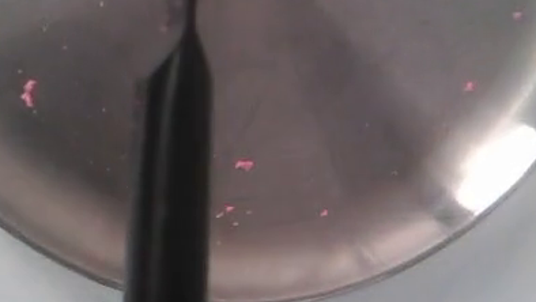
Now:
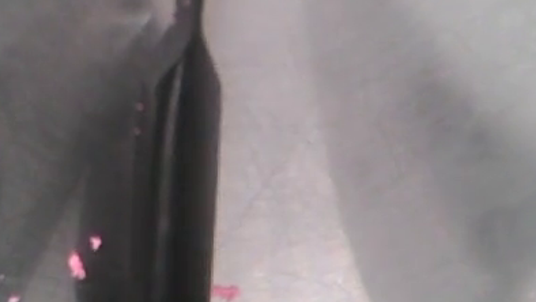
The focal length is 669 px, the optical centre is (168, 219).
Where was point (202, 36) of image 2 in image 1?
[204, 52]
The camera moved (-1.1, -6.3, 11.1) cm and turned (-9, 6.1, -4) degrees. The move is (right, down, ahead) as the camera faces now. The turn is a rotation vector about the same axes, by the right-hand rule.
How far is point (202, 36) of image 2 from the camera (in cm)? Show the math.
Same point in image 1: (204, 52)
Lens distortion: small
Without the rotation = (204, 52) rotated by (9, -6.1, 4) degrees = (149, -64)
Disparity in y = -64 - 36 = -100 px
Pixels from centre = -64 - 219 = -283 px
Depth = (focal length * move down - pixels from centre * move ahead) / disparity = (669 * (-6.3) - (-283) * 11.1) / (-100) = (-4214.7 - (-3141.3)) / (-100) = -1073.4 / (-100) = 10.7 cm
